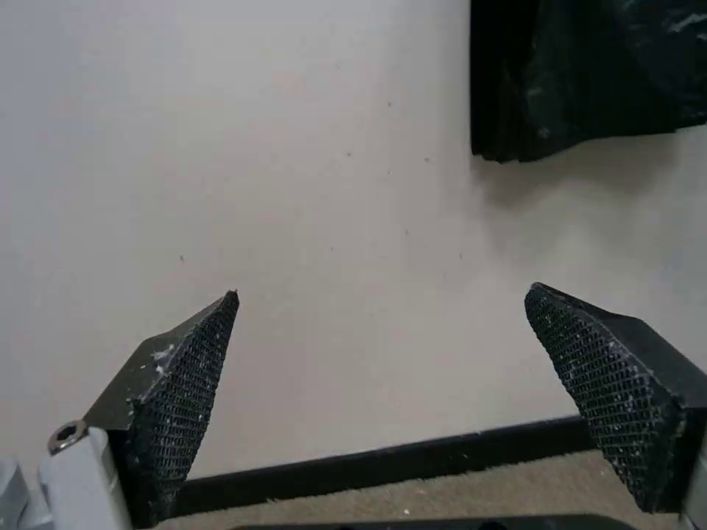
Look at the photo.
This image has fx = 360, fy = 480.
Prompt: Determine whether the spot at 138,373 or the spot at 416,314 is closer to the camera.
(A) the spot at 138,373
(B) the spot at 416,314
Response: A

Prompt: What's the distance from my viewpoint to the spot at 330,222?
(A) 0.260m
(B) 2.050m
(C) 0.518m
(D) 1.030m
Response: C

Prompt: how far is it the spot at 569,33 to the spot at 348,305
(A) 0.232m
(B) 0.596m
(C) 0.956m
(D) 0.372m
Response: D

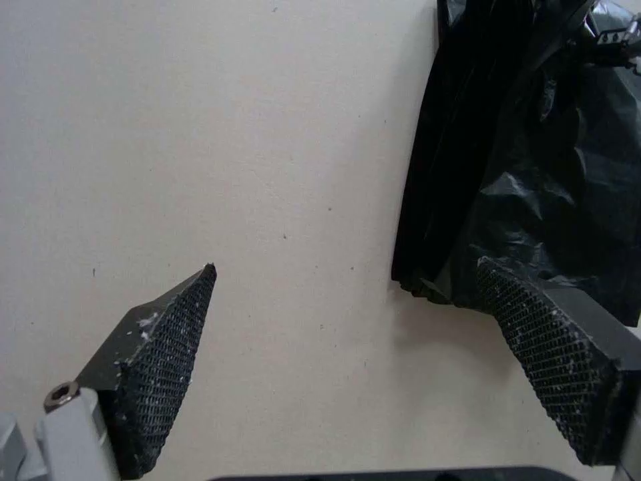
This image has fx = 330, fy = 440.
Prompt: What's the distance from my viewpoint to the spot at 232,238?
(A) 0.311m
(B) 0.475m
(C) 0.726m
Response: B

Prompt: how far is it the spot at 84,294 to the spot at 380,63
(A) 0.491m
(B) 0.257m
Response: A

